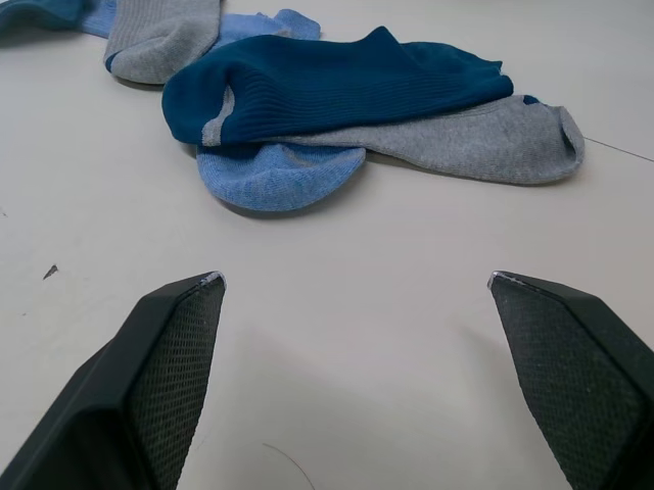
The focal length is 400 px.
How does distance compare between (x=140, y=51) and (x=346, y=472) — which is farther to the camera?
(x=140, y=51)

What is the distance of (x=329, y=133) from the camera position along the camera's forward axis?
20.0 centimetres

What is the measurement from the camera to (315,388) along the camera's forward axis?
0.121 meters

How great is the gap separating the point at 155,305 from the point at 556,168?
189 mm

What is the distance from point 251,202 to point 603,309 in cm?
12.9

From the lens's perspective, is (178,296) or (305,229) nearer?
(178,296)

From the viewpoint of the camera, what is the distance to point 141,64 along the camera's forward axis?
238 mm

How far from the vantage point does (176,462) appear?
70 mm

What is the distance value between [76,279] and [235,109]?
0.339 feet

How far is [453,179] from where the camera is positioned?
19.1 centimetres

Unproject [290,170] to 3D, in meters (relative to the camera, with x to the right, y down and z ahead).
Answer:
(-0.015, -0.032, 0.170)

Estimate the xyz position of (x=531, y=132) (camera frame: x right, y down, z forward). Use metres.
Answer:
(0.105, -0.058, 0.201)

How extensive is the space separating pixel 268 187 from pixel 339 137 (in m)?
0.052

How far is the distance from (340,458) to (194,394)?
5.2cm

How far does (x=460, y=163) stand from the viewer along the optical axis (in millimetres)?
191

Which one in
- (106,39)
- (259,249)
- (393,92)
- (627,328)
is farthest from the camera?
(106,39)

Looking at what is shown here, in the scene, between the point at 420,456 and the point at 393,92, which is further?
the point at 393,92

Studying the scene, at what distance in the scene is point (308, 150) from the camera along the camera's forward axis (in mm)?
197

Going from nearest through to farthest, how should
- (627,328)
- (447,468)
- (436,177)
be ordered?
1. (627,328)
2. (447,468)
3. (436,177)

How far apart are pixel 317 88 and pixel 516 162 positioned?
112mm

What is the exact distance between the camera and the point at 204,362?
87 millimetres

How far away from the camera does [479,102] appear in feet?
0.727

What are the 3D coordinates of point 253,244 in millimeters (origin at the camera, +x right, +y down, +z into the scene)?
(-29, -1, 160)
